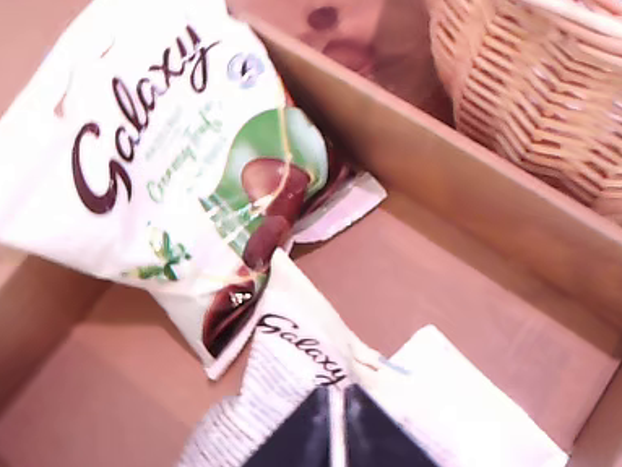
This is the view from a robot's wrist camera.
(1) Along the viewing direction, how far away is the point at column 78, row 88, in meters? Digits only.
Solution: 0.25
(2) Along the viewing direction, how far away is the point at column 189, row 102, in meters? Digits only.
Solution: 0.28
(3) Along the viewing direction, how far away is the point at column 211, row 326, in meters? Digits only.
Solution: 0.29
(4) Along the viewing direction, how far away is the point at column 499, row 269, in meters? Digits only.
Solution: 0.31
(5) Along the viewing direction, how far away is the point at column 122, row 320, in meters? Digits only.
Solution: 0.32
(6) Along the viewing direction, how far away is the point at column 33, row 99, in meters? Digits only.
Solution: 0.24
